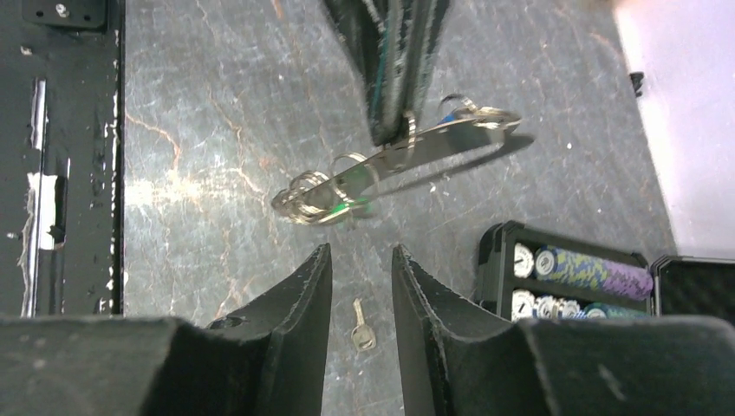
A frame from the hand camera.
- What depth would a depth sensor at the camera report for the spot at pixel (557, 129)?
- about 20.6 in
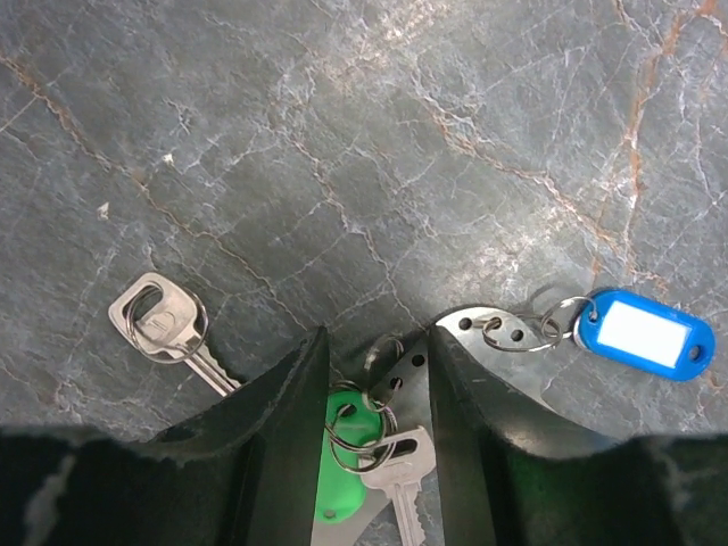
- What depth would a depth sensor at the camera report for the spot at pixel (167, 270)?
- about 5.8 in
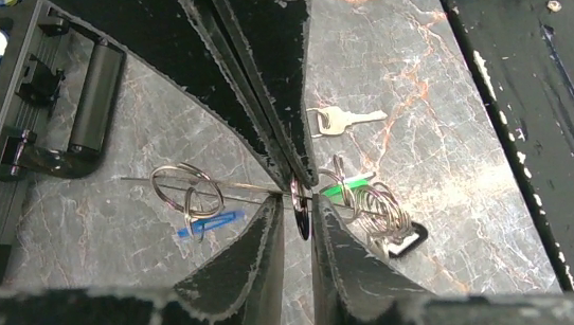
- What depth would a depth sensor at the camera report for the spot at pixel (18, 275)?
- about 13.5 in
